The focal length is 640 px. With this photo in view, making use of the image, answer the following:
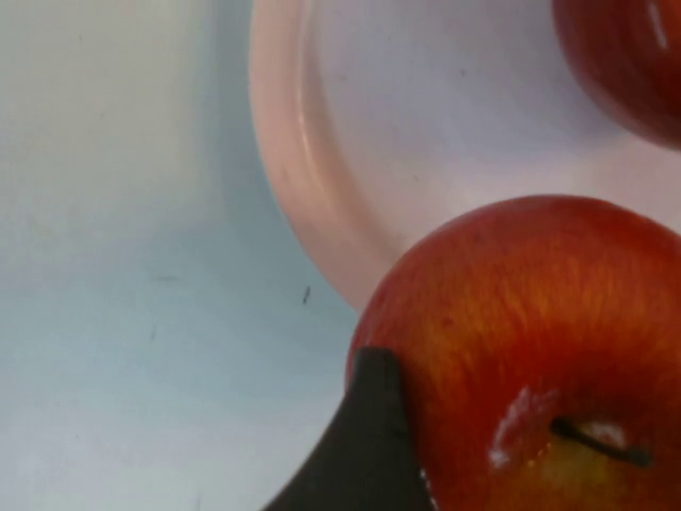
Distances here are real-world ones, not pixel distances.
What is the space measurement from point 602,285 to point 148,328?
20.0 centimetres

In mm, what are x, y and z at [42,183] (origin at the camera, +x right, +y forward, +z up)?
(-119, 262, 35)

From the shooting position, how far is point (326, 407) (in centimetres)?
25.3

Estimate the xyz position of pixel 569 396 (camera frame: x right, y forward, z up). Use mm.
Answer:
(38, 107, -21)

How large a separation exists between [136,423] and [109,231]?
0.273ft

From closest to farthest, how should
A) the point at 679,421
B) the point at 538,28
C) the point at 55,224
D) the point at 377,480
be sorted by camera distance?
1. the point at 377,480
2. the point at 679,421
3. the point at 538,28
4. the point at 55,224

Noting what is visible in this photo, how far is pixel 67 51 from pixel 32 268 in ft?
0.296

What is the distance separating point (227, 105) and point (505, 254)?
0.152m

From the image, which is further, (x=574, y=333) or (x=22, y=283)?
(x=22, y=283)

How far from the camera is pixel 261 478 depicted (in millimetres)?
268

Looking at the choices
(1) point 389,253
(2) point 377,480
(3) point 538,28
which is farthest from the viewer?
(1) point 389,253

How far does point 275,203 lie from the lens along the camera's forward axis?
0.786ft

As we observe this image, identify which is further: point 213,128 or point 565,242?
point 213,128

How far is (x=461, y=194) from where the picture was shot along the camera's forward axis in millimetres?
219

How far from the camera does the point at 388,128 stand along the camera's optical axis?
219 mm

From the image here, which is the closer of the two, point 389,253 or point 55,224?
point 389,253

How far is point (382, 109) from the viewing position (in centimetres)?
21.8

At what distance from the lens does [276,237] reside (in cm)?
24.3

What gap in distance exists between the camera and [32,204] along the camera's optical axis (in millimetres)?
265

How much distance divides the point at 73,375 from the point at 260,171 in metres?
0.125

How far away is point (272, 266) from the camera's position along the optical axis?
246mm

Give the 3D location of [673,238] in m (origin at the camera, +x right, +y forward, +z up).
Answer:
(0.060, 0.117, 0.006)
